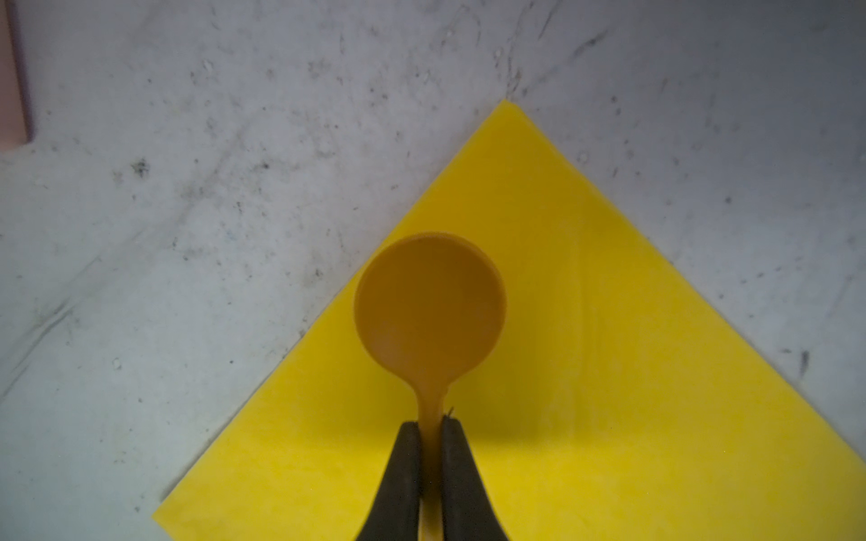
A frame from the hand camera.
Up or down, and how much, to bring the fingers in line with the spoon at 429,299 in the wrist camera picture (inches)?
Up by 1.7 in
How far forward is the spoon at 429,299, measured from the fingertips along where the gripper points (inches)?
~0.3 in
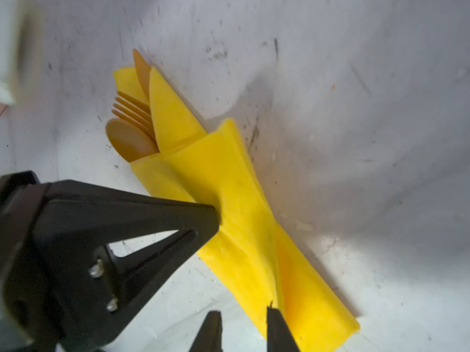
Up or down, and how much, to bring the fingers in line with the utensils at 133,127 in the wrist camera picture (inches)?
Up by 2.1 in
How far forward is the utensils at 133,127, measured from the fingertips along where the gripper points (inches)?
~3.6 in
